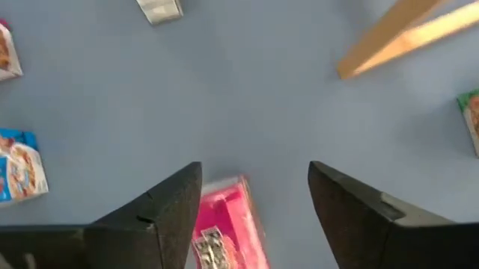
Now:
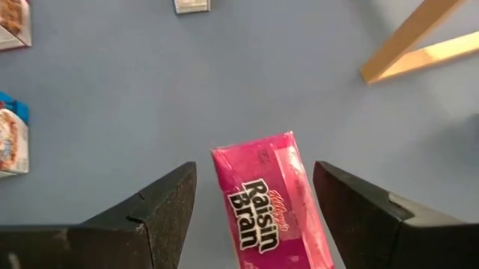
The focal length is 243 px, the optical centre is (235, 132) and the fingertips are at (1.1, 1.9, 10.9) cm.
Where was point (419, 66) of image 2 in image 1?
[397, 54]
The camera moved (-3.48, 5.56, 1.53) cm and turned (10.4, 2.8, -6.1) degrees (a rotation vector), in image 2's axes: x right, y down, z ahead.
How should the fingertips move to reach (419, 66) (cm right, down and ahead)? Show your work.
Same point in image 1: (397, 54)
Lens distortion: small
With the camera's turn undone = (397, 54) rotated by (-10.4, -2.8, 6.1) degrees = (380, 118)
Shift in y = 118 - 66 = 52 px
Pixels from centre = 118 - 132 = -14 px
Depth = (focal length * move down - pixels from centre * move ahead) / shift = (243 * 5.56 - (-14) * 1.53) / 52 = (1351.08 - (-21.42)) / 52 = 1372.5 / 52 = 26.4 cm
Right of the camera: about 20.3 cm
Down from the camera: about -7.3 cm
Offset = (right, down, depth) - fingertips = (20.3, -7.3, 26.4) - (1.1, 1.9, 10.9) = (19.2, -9.2, 15.5) cm
Is that point where the fingertips would close? no
